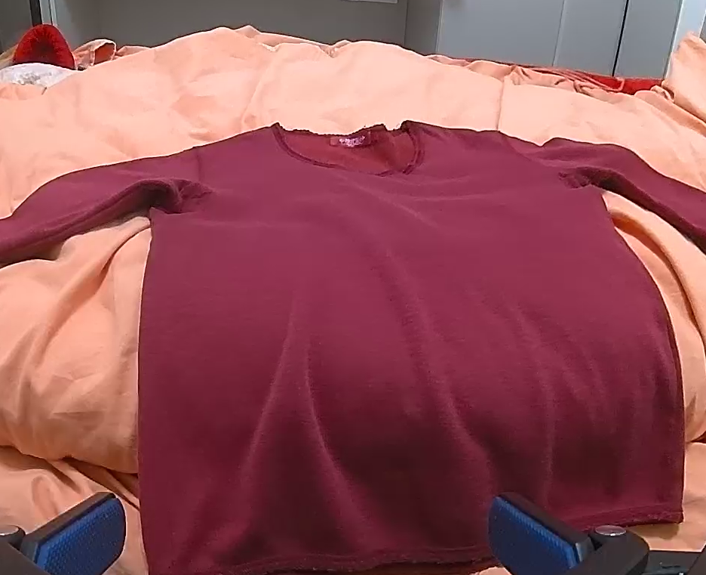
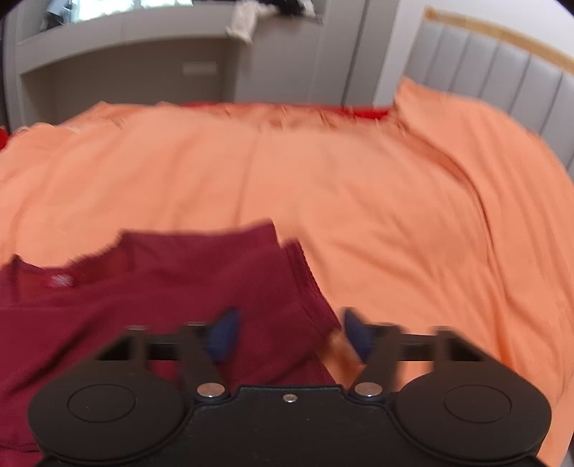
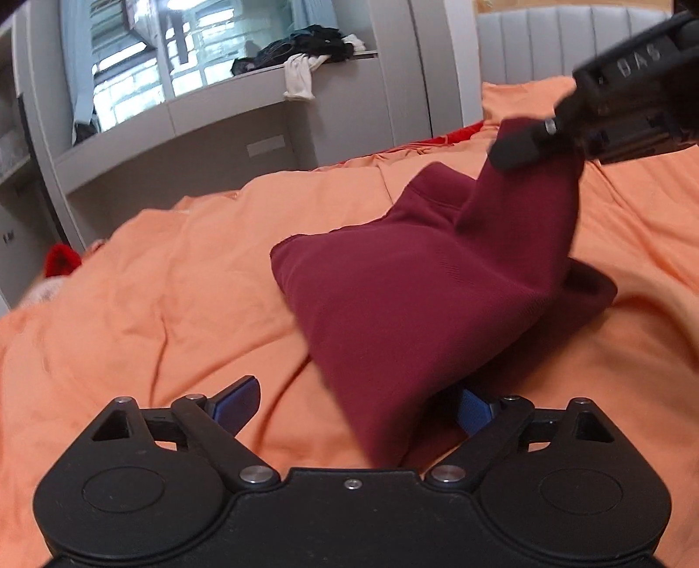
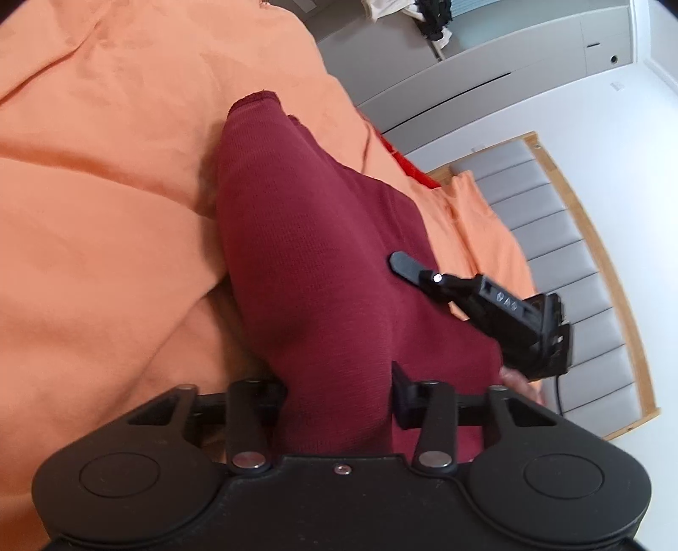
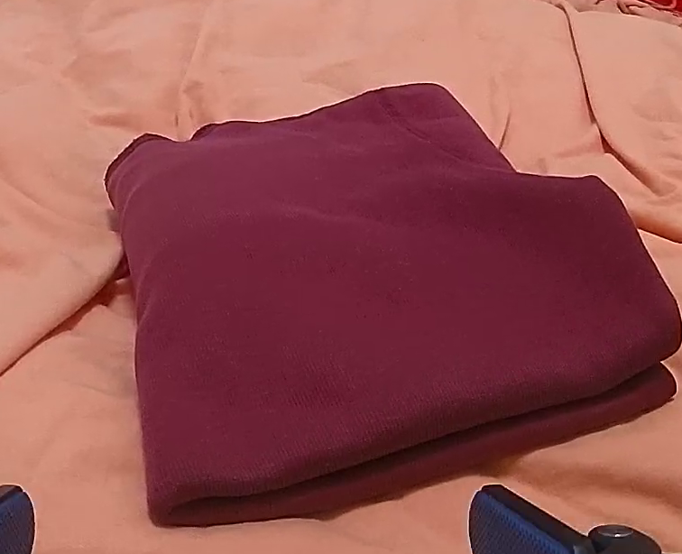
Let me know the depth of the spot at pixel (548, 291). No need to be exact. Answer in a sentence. The spot at pixel (548, 291) appears at a camera distance of 10 inches.
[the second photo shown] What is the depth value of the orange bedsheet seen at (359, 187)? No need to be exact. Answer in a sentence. The orange bedsheet seen at (359, 187) lies at roughly 13 inches from the camera.
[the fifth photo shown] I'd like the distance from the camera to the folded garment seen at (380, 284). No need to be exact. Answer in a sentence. The z-distance from the camera to the folded garment seen at (380, 284) is 10 inches.
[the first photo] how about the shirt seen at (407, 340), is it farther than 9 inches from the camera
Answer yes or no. Yes.
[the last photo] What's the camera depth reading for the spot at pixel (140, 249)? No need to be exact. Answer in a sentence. The z-distance from the camera to the spot at pixel (140, 249) is 12 inches.
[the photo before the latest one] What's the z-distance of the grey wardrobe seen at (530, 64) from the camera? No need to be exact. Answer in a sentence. The grey wardrobe seen at (530, 64) lies at roughly 56 inches from the camera.
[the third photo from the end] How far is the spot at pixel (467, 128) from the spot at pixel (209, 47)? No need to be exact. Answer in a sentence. The distance from the spot at pixel (467, 128) to the spot at pixel (209, 47) is 87 inches.
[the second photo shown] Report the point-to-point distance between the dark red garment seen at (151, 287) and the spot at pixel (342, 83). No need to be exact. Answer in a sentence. The distance of the dark red garment seen at (151, 287) from the spot at pixel (342, 83) is about 82 inches.
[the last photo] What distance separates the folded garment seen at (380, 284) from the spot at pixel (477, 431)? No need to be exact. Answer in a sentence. Measured in 3D, the distance from the folded garment seen at (380, 284) to the spot at pixel (477, 431) is 3 inches.
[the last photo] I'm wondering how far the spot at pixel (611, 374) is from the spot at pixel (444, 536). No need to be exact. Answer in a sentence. distance from the spot at pixel (444, 536) to the spot at pixel (611, 374) is roughly 3 inches
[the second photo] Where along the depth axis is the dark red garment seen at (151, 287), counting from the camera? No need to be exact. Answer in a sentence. Seen from the camera, the dark red garment seen at (151, 287) lies at a depth of 7 inches.
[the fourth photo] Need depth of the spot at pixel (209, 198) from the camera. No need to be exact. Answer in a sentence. The range from the camera to the spot at pixel (209, 198) is 6 inches.
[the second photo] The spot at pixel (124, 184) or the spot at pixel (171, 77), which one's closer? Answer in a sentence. Looking at the spot at pixel (171, 77) and the spot at pixel (124, 184), the camera sits closer to the spot at pixel (124, 184).
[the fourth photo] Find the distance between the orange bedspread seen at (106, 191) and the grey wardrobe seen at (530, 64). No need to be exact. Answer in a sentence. The distance separating the orange bedspread seen at (106, 191) and the grey wardrobe seen at (530, 64) is roughly 95 inches.
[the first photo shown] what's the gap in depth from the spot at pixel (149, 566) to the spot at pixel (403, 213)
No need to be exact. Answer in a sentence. Compared with the spot at pixel (149, 566), the spot at pixel (403, 213) is farther from the lens by 7 inches.
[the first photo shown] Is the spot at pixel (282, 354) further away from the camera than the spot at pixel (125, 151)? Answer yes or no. No.
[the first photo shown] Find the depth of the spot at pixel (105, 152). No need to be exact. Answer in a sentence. The spot at pixel (105, 152) lies at roughly 24 inches from the camera.
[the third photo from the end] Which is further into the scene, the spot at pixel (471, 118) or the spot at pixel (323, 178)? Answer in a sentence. Checking the spot at pixel (471, 118) against the spot at pixel (323, 178), the farther from the camera turns out to be the spot at pixel (471, 118).
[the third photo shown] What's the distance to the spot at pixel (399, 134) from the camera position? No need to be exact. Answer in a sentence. The camera is separated from the spot at pixel (399, 134) by 74 inches.
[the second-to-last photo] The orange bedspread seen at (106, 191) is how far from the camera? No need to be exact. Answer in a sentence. The picture puts the orange bedspread seen at (106, 191) at a depth of 4 inches.
